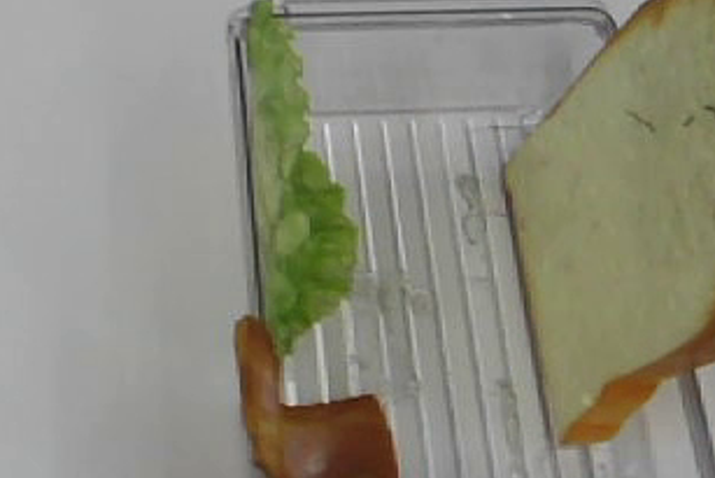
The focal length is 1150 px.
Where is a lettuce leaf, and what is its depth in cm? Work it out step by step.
Location: (306, 232)
Edge pixels: (282, 19), (317, 321)
Apparent size = √((317 − 282)² + (321 − 19)²) = 304 px
Physical size ≈ 9.5 cm
Distance = focal length × physical size ÷ apparent size = 1150 × 9.5 ÷ 304 = 35.9 cm
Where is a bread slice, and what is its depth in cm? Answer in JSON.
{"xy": [678, 183], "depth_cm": 32.2}
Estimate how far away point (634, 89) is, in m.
0.34
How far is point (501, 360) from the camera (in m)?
0.40
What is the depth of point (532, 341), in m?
0.41
